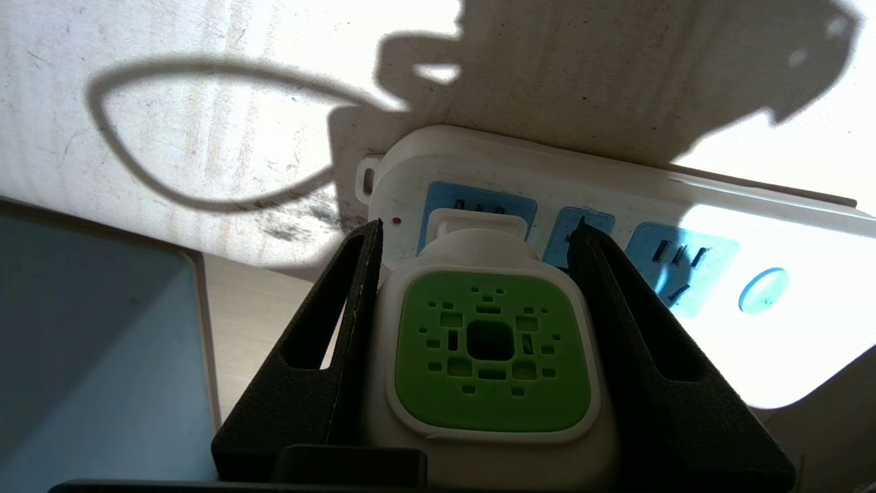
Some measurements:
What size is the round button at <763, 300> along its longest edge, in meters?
0.020 m
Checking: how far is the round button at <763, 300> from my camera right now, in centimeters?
15.9 cm
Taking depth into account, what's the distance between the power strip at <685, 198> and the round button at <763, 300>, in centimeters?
5.2 cm
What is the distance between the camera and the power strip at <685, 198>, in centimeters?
14.5 cm
